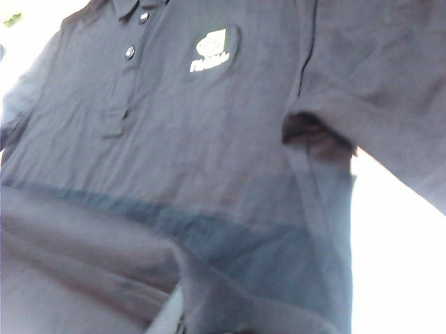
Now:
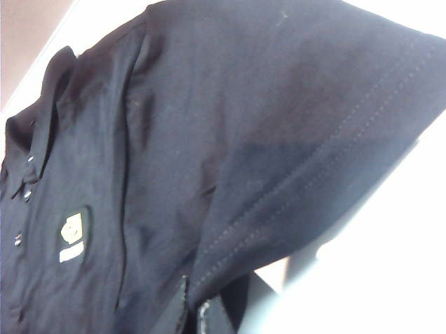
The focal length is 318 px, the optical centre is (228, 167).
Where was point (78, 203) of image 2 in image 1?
[221, 24]
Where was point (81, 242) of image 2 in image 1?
[224, 54]
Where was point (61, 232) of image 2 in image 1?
[197, 45]
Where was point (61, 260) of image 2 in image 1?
[191, 70]
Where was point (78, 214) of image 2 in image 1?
[223, 30]
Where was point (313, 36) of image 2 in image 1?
out of view
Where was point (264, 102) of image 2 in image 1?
out of view
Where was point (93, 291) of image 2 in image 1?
[243, 86]
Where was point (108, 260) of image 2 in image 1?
[266, 63]
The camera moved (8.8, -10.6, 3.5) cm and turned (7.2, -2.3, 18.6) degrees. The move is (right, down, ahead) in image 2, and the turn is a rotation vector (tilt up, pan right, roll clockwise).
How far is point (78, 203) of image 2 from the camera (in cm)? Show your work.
Match in image 1: (221, 24)
Lens distortion: small
Corrected for the turn = (221, 24) rotated by (-7.2, 2.3, -18.6) degrees = (197, 76)
Disparity in y = 76 − 203 = -127 px
Pixels from centre = 76 − 167 = -91 px
Depth = (focal length × move down − pixels from centre × move ahead) / disparity = (318 × (-10.6) − (-91) × 3.5) / (-127) = (-3370.8 − (-318.5)) / (-127) = -3052.3 / (-127) = 24.0 cm
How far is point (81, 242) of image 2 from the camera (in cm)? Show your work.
Match in image 1: (224, 54)
Lens distortion: small
Corrected for the turn = (224, 54) rotated by (-7.2, 2.3, -18.6) degrees = (208, 102)
Disparity in y = 102 − 242 = -140 px
Pixels from centre = 102 − 167 = -65 px
Depth = (focal length × move down − pixels from centre × move ahead) / disparity = (318 × (-10.6) − (-65) × 3.5) / (-140) = (-3370.8 − (-227.5)) / (-140) = -3143.3 / (-140) = 22.5 cm
